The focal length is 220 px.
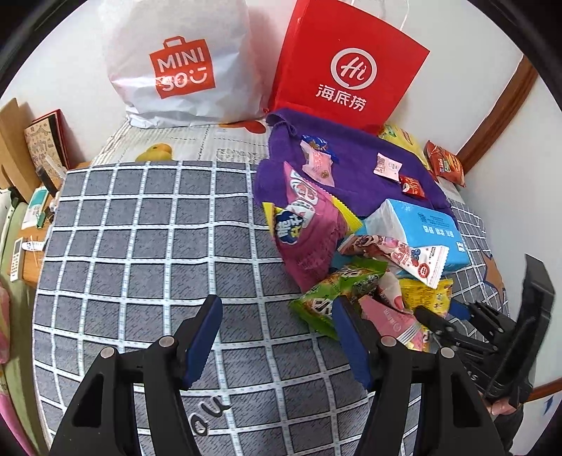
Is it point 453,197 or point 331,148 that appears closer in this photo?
point 331,148

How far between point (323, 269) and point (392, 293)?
68mm

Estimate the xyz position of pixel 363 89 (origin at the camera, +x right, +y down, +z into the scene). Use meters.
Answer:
(0.154, -0.276, 0.289)

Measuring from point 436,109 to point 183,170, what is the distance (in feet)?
2.13

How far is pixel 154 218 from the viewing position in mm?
198

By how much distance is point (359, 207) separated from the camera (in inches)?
9.75

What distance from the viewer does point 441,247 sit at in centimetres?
15.5

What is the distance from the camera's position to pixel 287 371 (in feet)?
0.51

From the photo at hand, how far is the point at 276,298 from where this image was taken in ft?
0.63

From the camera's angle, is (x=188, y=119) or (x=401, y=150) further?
(x=401, y=150)

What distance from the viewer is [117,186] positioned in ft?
0.64

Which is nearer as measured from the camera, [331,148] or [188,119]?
[188,119]

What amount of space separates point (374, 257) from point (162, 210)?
0.23 m

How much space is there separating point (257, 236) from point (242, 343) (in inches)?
4.18

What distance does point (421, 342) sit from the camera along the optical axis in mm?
127

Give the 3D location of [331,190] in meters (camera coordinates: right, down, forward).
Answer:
(0.061, -0.059, 0.232)

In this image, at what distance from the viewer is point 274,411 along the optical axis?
0.14 m
